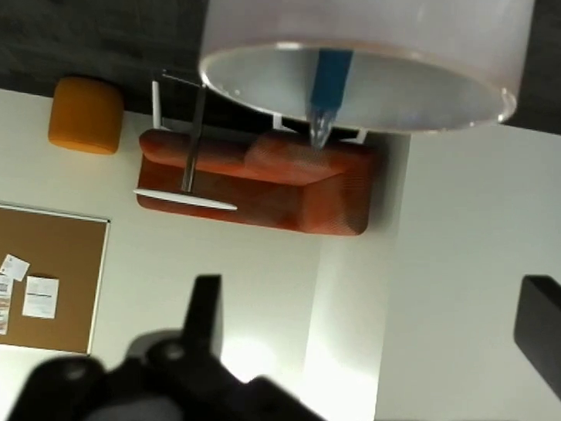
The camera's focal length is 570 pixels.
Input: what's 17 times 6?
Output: 102
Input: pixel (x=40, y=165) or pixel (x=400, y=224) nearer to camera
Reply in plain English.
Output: Pixel (x=400, y=224) is the nearer one.
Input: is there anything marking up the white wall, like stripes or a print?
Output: no, the wall looks plain, with just some bright light on part of it.
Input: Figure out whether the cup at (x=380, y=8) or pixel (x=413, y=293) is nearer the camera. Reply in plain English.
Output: That would be the cup at (x=380, y=8).
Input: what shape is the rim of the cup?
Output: round
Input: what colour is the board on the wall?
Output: brown
